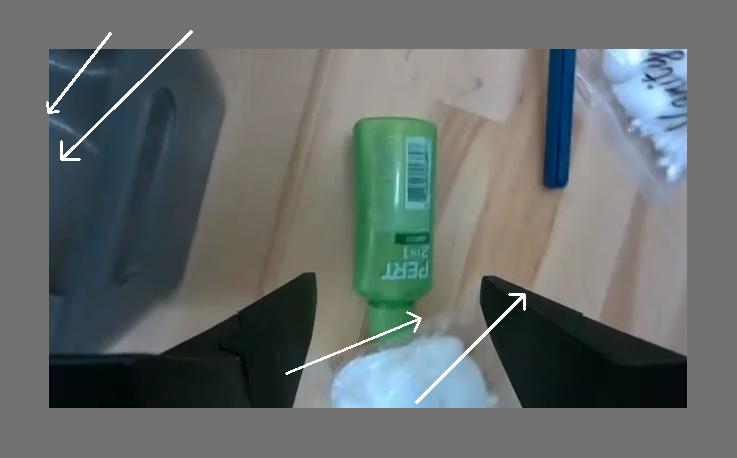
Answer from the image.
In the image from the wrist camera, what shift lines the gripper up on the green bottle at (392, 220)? Aiming the tool tip at the green bottle at (392, 220) without moving forward requires 0.1 cm left and 1.3 cm up.
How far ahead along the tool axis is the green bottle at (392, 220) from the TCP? Only counting the approach direction, the green bottle at (392, 220) is forward of the fingertip plane by 3.5 cm.
